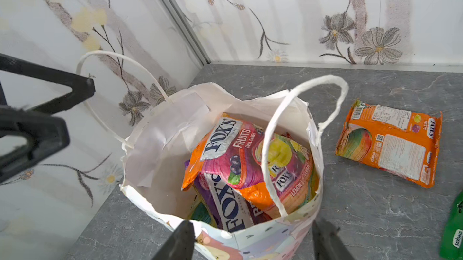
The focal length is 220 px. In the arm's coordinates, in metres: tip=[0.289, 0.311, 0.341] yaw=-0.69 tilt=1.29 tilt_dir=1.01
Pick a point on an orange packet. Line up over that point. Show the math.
Orange packet: at (387, 145)
Spot straight below the gripper: below the image
Gap right in the image ≈ 0.140 m
Gap up in the image ≈ 0.201 m
Image right, in the arm's axes = (cos(yaw), sin(yaw)) = (cos(-0.69), sin(-0.69)) = (0.771, -0.637)
Image up, in the arm's axes = (-sin(yaw), cos(yaw)) = (0.637, 0.771)
Move = gap right × image right + gap up × image up = 0.140 × (0.771, -0.637) + 0.201 × (0.637, 0.771) = (0.236, 0.066) m
New position = tip + move = (0.289, 0.311) + (0.236, 0.066) = (0.525, 0.377) m
Distance to move = √(0.236² + 0.066²) = 0.245 m
Lined up to begin with (within 0.02 m)? 0.245 ≥ 0.02, so no
